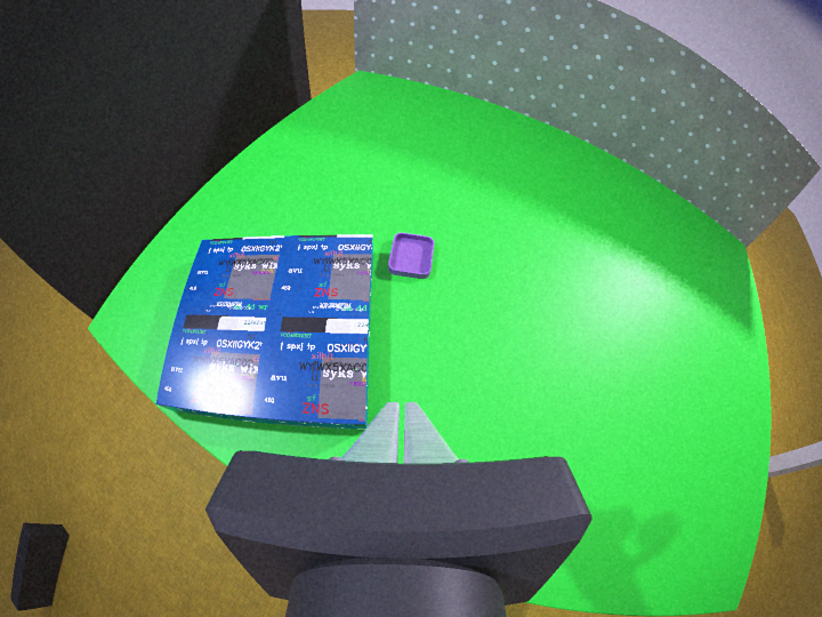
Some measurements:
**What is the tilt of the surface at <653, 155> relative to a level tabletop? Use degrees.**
90°

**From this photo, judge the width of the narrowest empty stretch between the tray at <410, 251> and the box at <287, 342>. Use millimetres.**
21 millimetres

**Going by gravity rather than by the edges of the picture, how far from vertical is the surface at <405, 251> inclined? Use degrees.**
90°

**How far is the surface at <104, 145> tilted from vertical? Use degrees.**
0°

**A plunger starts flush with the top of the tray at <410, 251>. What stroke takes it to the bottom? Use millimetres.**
9 millimetres

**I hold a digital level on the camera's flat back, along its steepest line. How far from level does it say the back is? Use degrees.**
28°

